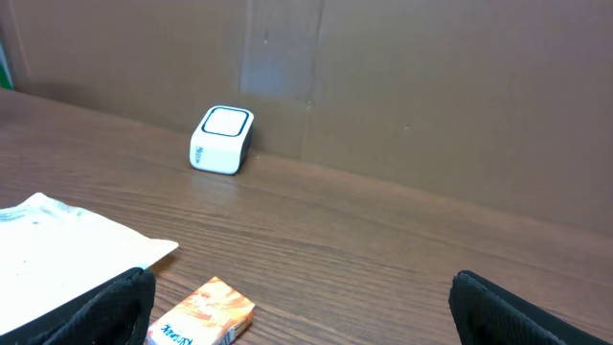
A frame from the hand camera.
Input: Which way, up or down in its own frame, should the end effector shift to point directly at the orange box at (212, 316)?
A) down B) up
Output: A
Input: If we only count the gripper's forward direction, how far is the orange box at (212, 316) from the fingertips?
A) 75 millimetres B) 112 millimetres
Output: B
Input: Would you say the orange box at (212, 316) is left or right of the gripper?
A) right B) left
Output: B
